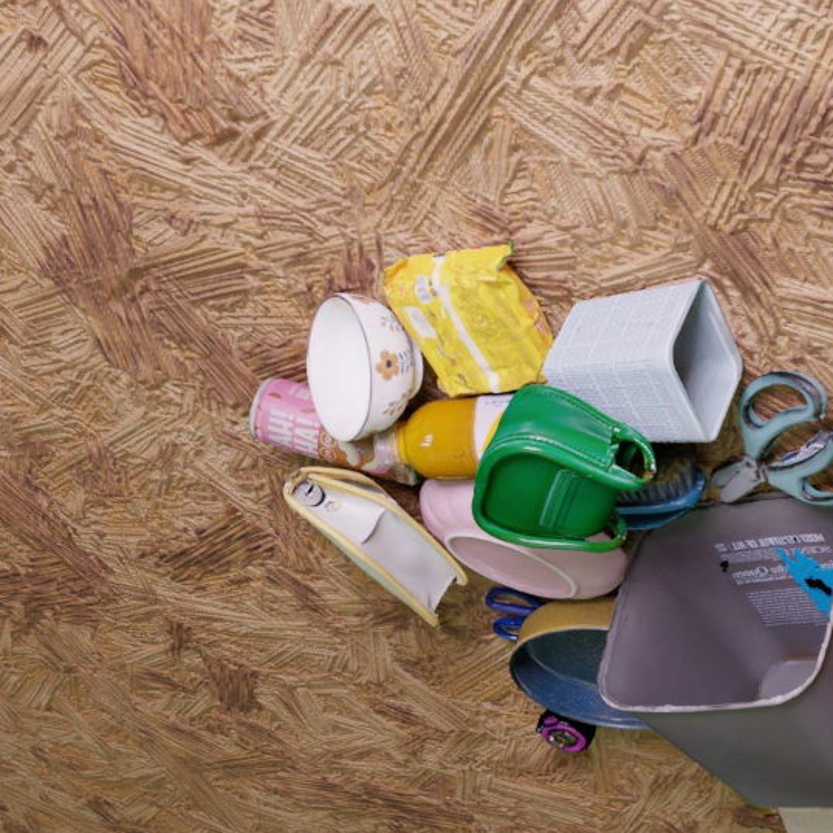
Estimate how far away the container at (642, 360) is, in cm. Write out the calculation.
Edges: (542, 364), (742, 363)
Actual size ≈ 14.4 cm
Size in pixels = sqrt((742 - 542)^2 + (364 - 363)^2) = 200 px
Focal length ≈ 1420 px
Depth = focal length * actual size / size in pixels = 1420 * 14.4 / 200 = 102.2 cm
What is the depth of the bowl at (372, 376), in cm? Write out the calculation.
Edges: (353, 293), (353, 441)
Actual size ≈ 11.5 cm
Size in pixels = 441 - 293 = 148 px
Depth = focal length * actual size / size in pixels = 1420 * 11.5 / 148 = 110.3 cm
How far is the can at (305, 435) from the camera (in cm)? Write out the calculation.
Edges: (248, 416), (415, 470)
Actual size ≈ 14.8 cm
Size in pixels = sqrt((415 - 248)^2 + (470 - 416)^2) = 176 px
Depth = focal length * actual size / size in pixels = 1420 * 14.8 / 176 = 119.4 cm
